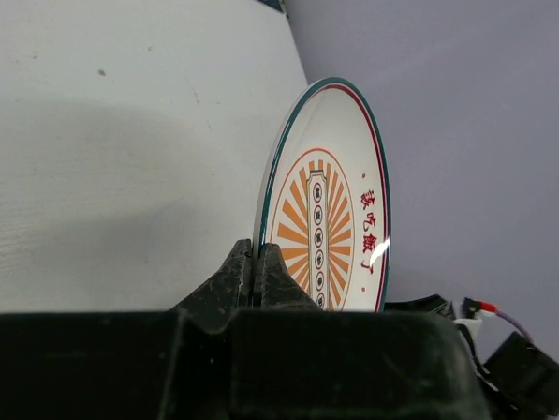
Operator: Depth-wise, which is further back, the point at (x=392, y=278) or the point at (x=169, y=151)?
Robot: The point at (x=392, y=278)
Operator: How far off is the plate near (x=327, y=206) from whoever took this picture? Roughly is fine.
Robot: ~234 millimetres
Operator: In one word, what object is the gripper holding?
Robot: Plate
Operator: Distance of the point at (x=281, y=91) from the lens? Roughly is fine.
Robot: ~575 millimetres
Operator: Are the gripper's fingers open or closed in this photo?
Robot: The fingers are closed together.
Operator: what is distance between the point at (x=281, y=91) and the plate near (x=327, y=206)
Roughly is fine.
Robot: ~388 millimetres
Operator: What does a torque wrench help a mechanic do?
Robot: It helps tighten a bolt or nut to a specific torque.
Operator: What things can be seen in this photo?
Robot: Decorated plate, pale surface, black gripper, cables
